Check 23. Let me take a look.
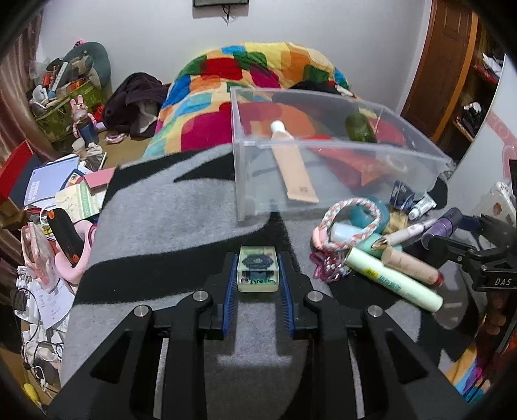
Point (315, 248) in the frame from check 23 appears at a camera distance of 6 in.
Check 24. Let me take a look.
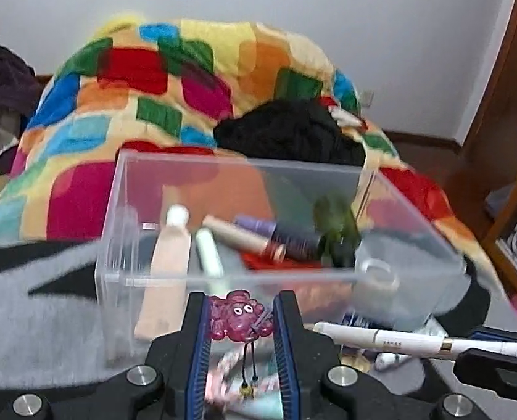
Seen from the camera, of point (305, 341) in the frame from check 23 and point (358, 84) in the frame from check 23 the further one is point (358, 84) in the frame from check 23.
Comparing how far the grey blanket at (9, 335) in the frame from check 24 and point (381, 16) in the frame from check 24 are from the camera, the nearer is the grey blanket at (9, 335) in the frame from check 24.
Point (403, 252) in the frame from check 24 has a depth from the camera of 13 in.
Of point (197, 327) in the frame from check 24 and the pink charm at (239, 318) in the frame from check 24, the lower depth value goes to point (197, 327) in the frame from check 24.
